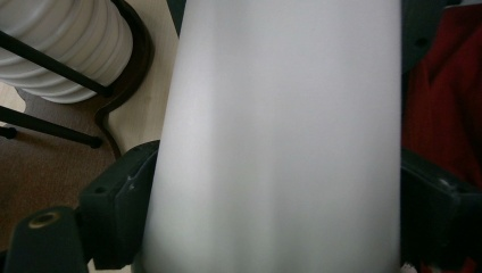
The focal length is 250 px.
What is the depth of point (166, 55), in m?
0.198
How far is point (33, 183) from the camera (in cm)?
17.0
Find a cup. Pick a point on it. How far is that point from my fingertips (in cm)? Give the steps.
Where the fingertips would meet: pixel (262, 153), depth ≈ 11.4 cm
Cup: pixel (279, 137), depth ≈ 5.3 cm
Forward = object depth - fingertip depth = 5.3 - 11.4 = -6.1 cm
Right of the fingertips ≈ -0.2 cm
Down from the fingertips ≈ -0.7 cm
Straight-line distance = √(forward² + right² + down²) = √((-6.1)² + (-0.2)² + (-0.7)²) = 6.1 cm
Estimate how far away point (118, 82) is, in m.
0.182
